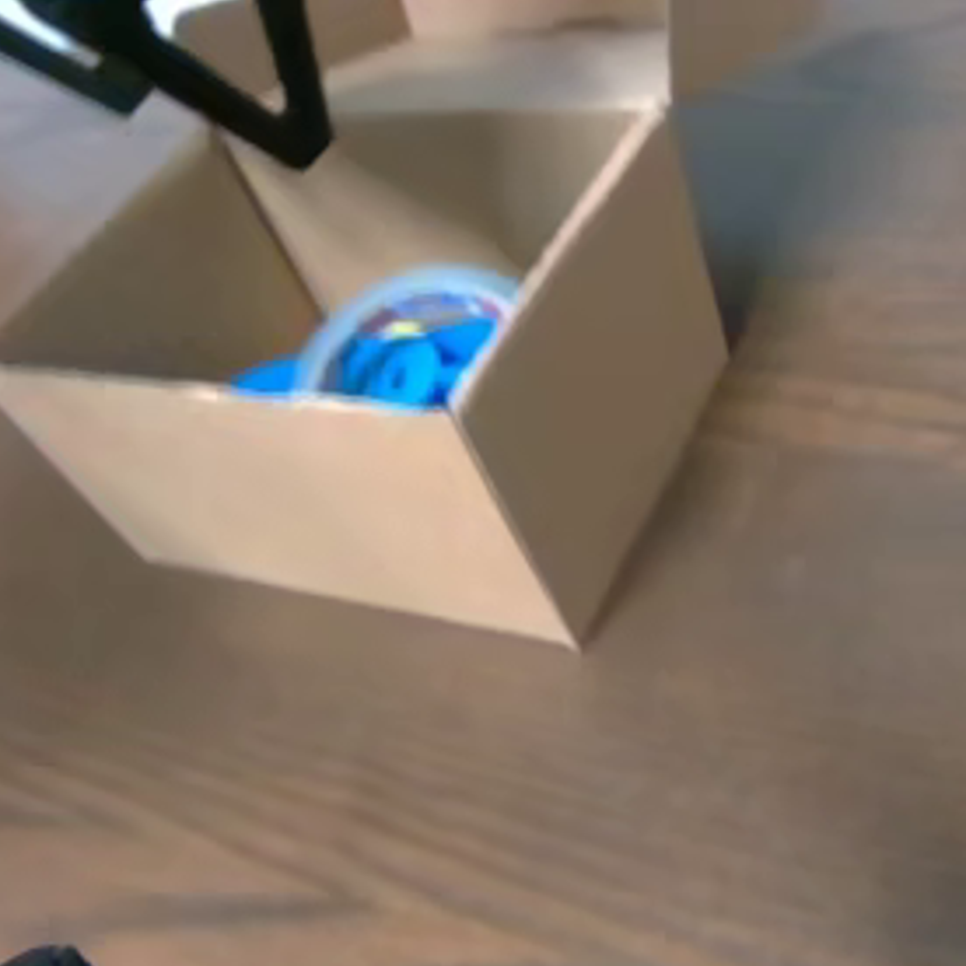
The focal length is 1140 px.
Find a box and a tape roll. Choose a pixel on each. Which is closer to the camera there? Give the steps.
Box: at (460, 516), depth ≈ 30.9 cm
Tape roll: at (404, 341), depth ≈ 37.7 cm
Compare the depths: 30.9 < 37.7
Closer to the camera: box
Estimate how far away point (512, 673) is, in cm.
34.9
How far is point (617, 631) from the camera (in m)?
0.35
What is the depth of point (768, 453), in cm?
37.9
